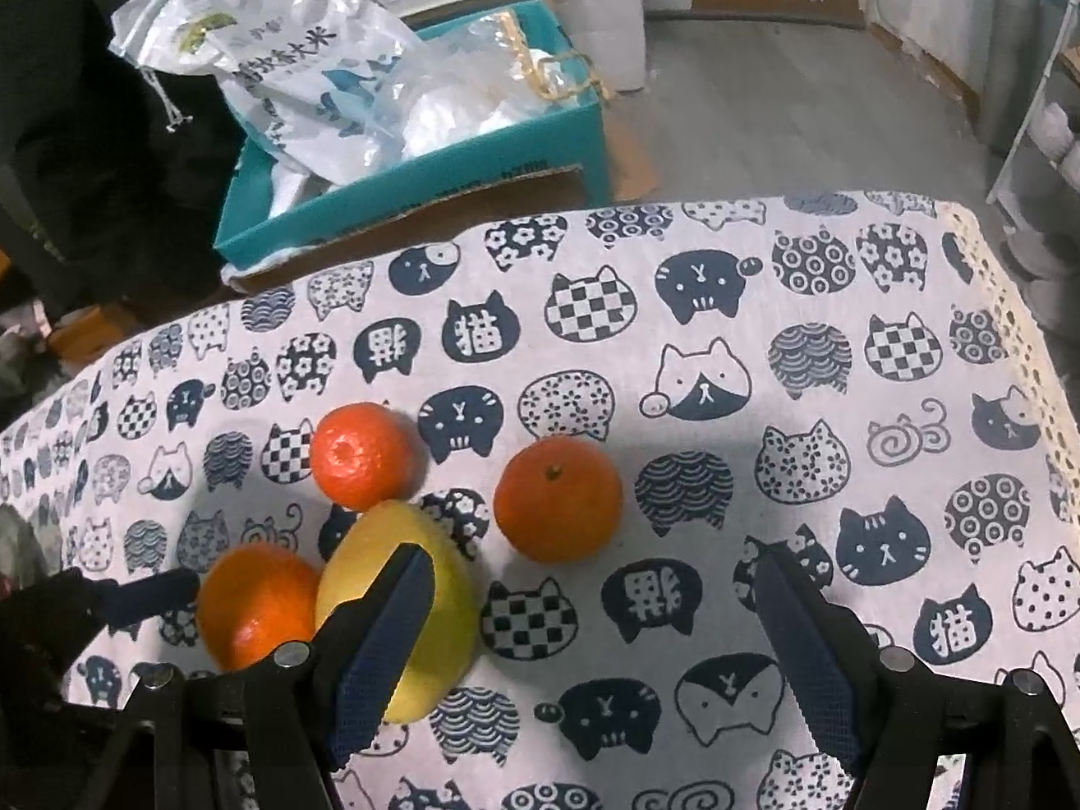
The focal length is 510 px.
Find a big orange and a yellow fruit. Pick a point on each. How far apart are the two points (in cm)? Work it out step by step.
Big orange: at (561, 490), depth ≈ 17.1 cm
Yellow fruit: at (447, 646), depth ≈ 15.7 cm
Difference in the image plane ≈ 6.6 cm
Depth difference = 17.1 − 15.7 = 1.4 cm
Straight-line distance = √(difference in the image plane² + depth difference²) = √(6.6² + 1.4²) = 6.7 cm
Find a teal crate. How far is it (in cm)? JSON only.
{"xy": [570, 135], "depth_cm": 34.8}
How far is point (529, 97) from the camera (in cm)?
34.1
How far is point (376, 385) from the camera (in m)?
0.235
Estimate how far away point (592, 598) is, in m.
0.195
